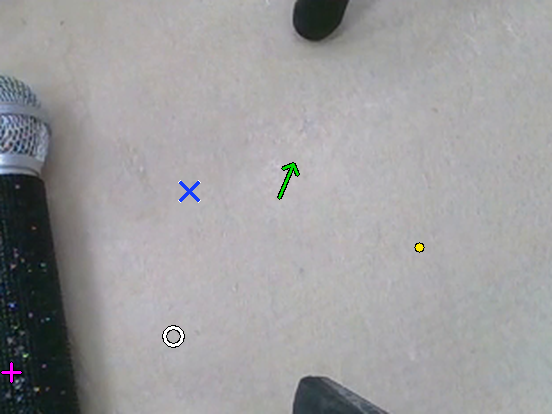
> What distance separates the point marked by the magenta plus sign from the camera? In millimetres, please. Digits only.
274
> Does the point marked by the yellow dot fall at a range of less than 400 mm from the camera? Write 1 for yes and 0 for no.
1
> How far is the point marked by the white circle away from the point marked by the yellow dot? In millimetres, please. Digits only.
101
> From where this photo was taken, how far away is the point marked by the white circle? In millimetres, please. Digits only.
309
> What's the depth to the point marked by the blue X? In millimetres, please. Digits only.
325
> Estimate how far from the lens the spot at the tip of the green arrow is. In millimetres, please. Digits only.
323
